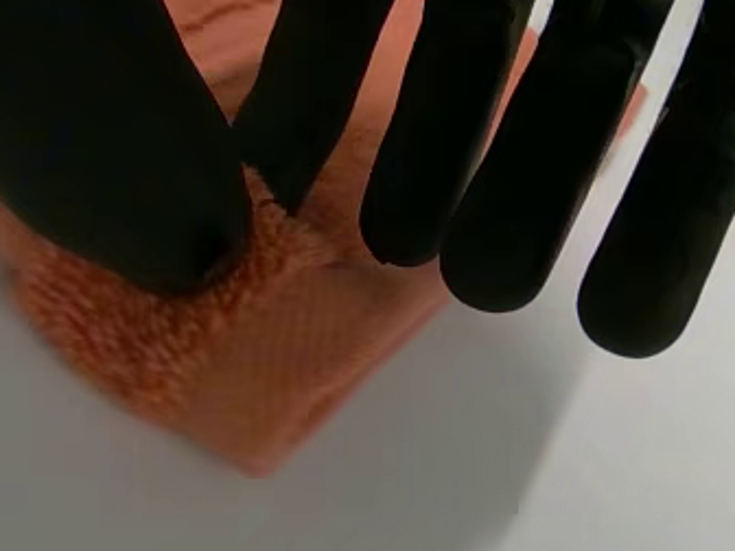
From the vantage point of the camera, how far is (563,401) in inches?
6.88

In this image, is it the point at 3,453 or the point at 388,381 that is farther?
the point at 388,381

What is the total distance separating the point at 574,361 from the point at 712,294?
7.4cm

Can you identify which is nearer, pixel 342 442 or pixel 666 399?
pixel 342 442

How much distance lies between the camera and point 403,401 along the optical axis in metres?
0.151

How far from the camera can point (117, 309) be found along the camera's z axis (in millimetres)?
120

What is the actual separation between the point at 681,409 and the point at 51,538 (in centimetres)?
14.3

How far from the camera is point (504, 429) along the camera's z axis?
16.0 centimetres

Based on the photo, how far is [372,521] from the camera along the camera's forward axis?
0.131m

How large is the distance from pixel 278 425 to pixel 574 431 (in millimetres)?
71

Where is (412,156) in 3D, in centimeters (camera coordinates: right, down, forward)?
(0.7, -1.8, 13.6)

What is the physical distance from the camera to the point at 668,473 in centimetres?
17.8

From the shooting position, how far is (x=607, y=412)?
0.180 m

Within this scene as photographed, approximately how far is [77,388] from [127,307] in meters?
0.013

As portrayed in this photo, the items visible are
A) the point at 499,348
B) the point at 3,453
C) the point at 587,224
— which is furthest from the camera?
the point at 587,224

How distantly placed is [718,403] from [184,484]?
5.48 inches

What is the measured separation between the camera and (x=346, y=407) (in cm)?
14.2

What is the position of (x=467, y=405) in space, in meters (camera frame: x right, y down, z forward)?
(0.019, 0.024, 0.159)

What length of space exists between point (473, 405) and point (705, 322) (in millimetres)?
96

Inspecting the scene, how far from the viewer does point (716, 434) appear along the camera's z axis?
0.643 feet

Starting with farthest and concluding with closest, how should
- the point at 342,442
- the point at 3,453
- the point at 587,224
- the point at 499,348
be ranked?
the point at 587,224, the point at 499,348, the point at 342,442, the point at 3,453

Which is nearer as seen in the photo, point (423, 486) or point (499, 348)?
point (423, 486)

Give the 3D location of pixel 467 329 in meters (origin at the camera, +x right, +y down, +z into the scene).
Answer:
(0.020, 0.011, 0.173)
